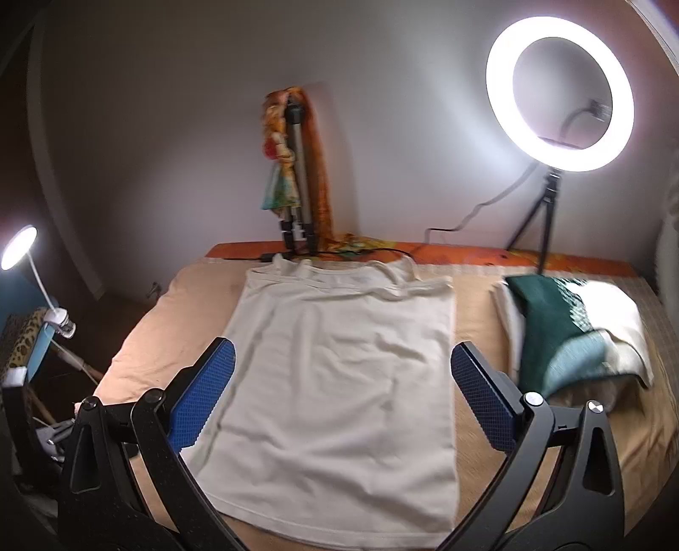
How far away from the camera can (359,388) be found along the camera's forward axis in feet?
0.996

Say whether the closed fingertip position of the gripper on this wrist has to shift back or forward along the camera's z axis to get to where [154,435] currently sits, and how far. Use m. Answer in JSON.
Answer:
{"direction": "back", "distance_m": 0.082}

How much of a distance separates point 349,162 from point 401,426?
0.443 metres

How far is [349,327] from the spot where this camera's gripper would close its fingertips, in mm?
267

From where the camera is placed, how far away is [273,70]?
0.380m

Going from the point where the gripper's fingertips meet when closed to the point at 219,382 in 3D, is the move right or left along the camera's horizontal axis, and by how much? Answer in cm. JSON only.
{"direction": "left", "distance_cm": 5.0}

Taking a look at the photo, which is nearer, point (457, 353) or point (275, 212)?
point (457, 353)

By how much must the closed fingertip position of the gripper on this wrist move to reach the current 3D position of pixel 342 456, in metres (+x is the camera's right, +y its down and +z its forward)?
(0.000, 0.170, 0.101)

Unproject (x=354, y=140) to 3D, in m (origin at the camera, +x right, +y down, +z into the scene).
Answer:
(0.025, -0.235, 0.443)

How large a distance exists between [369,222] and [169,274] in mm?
774

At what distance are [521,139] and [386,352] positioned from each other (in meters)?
0.392

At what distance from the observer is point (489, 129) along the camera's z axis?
363 mm

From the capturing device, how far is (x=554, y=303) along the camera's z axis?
0.294 metres

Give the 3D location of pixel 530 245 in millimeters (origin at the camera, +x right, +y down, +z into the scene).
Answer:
(418, -50, 464)

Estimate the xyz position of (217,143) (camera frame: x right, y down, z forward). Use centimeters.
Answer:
(-28.1, -28.1, 49.6)

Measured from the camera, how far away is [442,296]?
0.424m

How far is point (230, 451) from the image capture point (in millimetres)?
238

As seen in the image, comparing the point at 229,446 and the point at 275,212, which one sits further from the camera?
the point at 275,212

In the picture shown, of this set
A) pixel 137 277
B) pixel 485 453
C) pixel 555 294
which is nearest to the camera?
pixel 485 453

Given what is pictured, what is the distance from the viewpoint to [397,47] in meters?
0.317

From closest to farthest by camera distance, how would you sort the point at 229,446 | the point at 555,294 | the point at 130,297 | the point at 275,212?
the point at 229,446, the point at 555,294, the point at 275,212, the point at 130,297

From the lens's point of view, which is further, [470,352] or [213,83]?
[213,83]

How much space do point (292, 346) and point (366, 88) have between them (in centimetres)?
44.6

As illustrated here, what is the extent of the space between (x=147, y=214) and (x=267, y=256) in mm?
497

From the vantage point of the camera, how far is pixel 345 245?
1.833ft

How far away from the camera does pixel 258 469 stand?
0.221m

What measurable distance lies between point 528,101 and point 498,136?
9.5 cm
